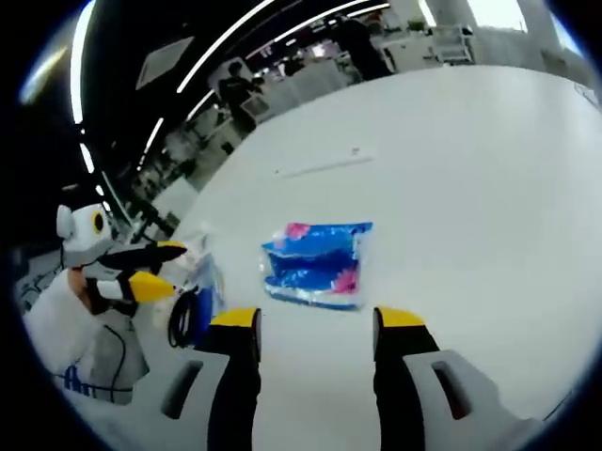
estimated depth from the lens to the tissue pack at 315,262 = 0.217 m
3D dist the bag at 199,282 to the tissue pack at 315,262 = 0.253 m
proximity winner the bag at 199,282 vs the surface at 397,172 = the surface at 397,172
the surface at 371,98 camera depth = 0.517 m
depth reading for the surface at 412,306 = 0.155 m
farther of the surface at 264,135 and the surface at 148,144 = the surface at 148,144
